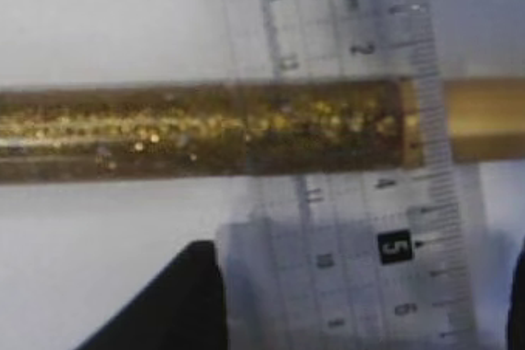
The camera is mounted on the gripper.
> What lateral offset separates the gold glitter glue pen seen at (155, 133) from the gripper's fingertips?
3.1 cm to the left.
